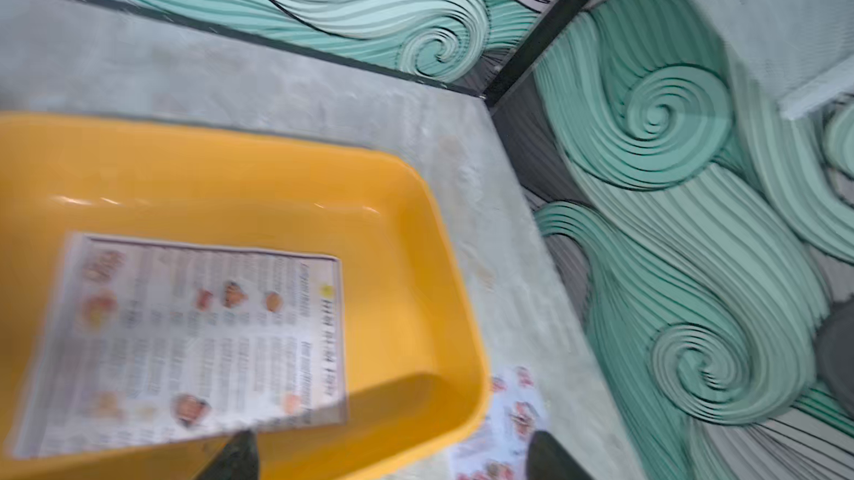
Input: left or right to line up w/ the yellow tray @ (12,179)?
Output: Left.
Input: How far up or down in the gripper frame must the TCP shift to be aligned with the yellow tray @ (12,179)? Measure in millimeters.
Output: Up 9 millimeters.
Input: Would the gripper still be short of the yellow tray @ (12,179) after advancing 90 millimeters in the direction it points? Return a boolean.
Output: True
